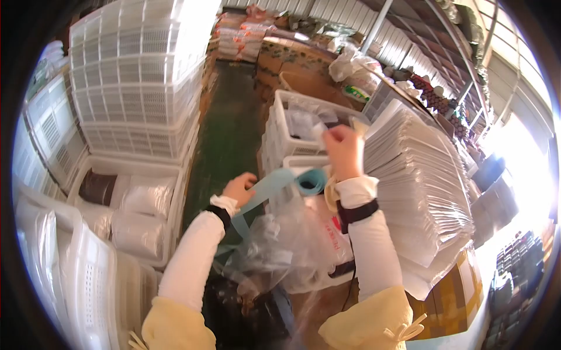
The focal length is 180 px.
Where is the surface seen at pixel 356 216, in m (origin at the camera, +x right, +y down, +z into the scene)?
(0.118, 0.064, 0.286)

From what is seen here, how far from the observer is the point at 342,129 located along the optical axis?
1.007 feet

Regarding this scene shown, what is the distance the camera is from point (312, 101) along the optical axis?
884 millimetres

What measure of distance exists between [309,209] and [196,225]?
0.916 ft

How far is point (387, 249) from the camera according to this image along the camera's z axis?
9.53 inches

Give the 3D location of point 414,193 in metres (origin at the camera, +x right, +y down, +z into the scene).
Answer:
(0.258, 0.029, 0.296)

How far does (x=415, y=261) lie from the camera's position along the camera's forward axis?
0.227m

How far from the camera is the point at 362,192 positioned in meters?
0.265

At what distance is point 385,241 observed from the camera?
0.247 m

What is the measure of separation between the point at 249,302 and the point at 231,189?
26.4 cm

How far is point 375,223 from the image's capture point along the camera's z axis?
0.256 m

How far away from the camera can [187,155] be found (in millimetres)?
815

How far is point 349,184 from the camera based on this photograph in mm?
270

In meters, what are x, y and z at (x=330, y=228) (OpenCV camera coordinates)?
(0.105, 0.122, 0.415)

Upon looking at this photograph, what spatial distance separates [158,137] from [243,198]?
46.8 centimetres

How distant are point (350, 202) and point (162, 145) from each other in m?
0.695
